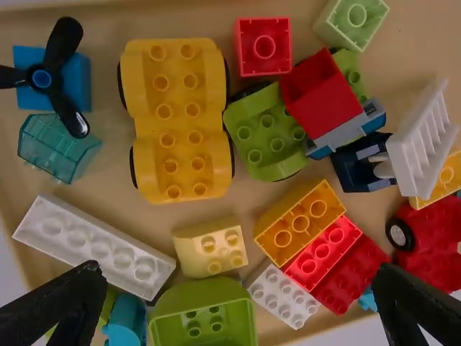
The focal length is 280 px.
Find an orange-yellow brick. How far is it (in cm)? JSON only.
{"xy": [299, 223], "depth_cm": 20.4}
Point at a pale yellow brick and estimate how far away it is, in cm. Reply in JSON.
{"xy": [210, 247], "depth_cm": 19.4}
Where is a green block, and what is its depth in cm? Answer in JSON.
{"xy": [202, 316], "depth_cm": 20.4}
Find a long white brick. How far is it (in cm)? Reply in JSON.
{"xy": [94, 246], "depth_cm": 18.1}
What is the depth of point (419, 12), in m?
0.207
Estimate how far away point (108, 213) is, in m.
0.193
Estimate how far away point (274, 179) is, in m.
0.184
